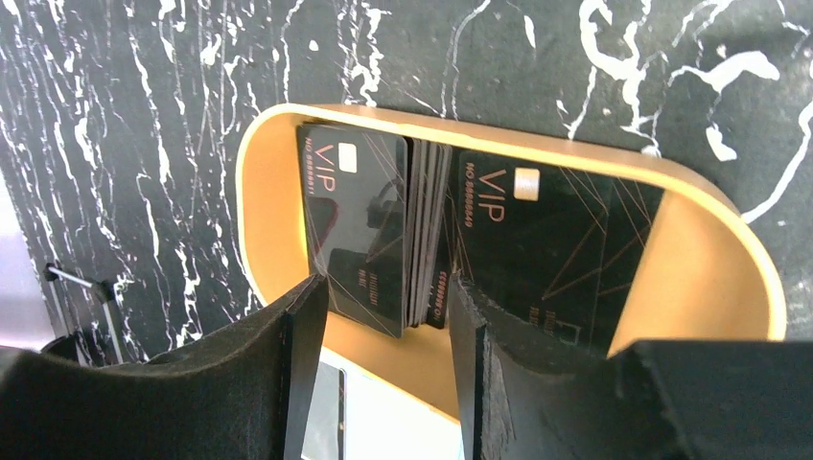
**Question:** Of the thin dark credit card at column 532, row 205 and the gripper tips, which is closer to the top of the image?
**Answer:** The thin dark credit card at column 532, row 205

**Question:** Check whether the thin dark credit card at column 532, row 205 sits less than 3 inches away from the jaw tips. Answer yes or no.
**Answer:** Yes

